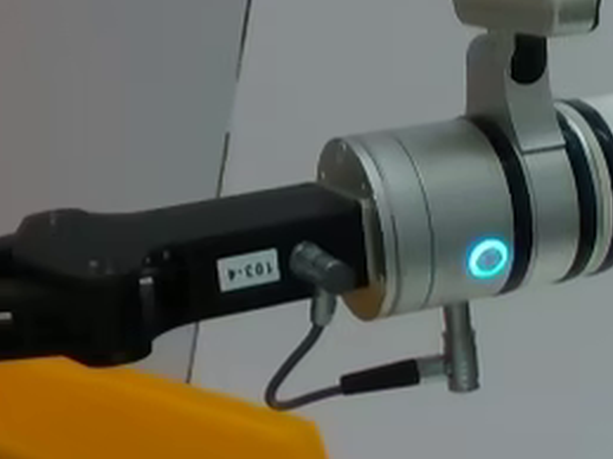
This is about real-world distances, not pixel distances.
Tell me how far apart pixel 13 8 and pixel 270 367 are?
32.9 centimetres

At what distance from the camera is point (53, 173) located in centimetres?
75.4

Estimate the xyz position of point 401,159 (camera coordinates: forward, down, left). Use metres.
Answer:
(0.478, -0.023, -0.031)

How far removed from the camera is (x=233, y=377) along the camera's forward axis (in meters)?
0.94

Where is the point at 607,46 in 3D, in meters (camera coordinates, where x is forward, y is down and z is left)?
(0.857, -0.111, -0.181)

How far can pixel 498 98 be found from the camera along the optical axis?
48.6 cm

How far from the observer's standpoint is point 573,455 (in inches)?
34.30

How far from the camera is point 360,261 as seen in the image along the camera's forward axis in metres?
0.48

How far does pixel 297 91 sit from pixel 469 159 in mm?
445

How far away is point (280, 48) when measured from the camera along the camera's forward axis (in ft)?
3.02

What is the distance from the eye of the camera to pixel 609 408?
863mm

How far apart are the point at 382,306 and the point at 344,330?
0.43 metres

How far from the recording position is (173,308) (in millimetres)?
458

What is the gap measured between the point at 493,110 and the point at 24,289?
0.17 m

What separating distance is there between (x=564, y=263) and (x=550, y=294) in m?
0.38

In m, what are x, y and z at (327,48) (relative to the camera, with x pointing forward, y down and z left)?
(0.912, -0.115, -0.013)

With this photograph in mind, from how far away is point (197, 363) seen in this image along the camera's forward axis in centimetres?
94.9
